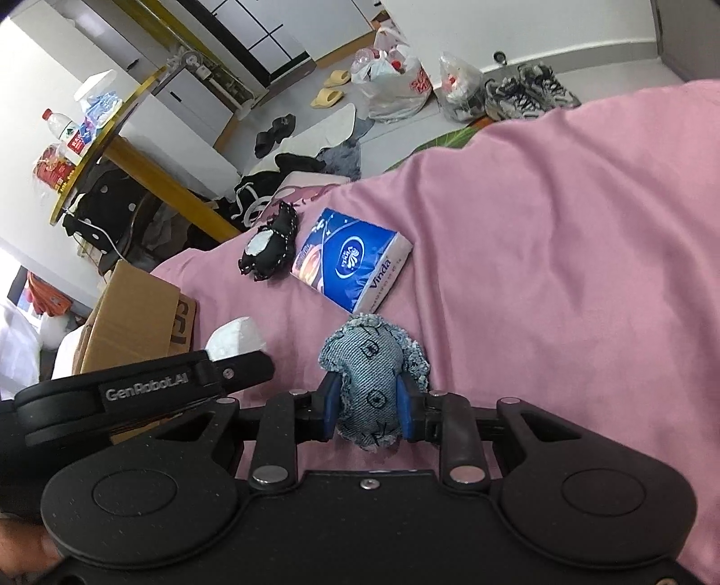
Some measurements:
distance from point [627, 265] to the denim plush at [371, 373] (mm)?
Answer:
123 mm
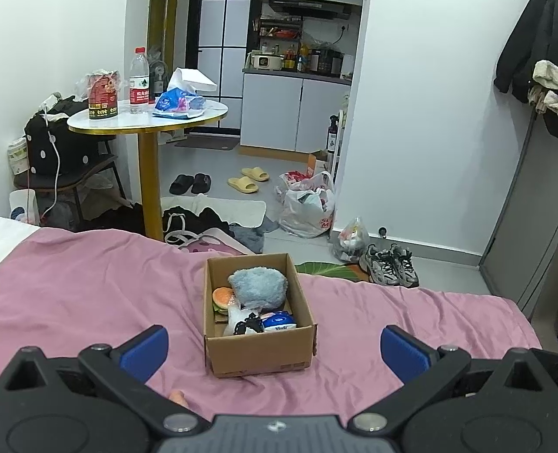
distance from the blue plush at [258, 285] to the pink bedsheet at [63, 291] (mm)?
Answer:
419 mm
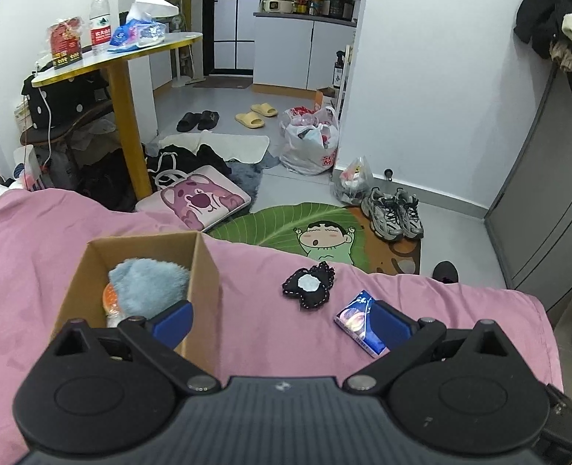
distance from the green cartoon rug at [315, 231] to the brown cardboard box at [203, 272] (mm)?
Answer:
841 mm
